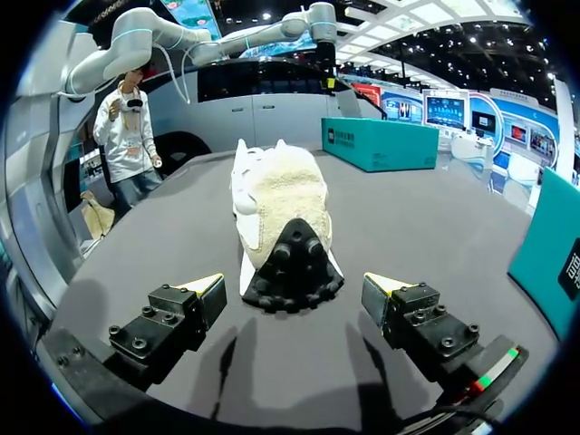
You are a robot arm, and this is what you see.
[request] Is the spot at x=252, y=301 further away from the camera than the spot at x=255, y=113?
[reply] no
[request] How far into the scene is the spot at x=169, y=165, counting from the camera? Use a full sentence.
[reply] Relative to the camera, the spot at x=169, y=165 sits at a depth of 224.5 cm.
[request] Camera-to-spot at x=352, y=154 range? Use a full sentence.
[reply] Relative to the camera, the spot at x=352, y=154 sits at a depth of 53.5 cm.
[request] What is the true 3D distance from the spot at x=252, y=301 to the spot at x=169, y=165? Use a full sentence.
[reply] A straight line from the spot at x=252, y=301 to the spot at x=169, y=165 would be 280.0 cm long.
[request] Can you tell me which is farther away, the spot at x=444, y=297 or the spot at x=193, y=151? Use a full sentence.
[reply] Measured from the camera, the farther of the spot at x=444, y=297 and the spot at x=193, y=151 is the spot at x=193, y=151.
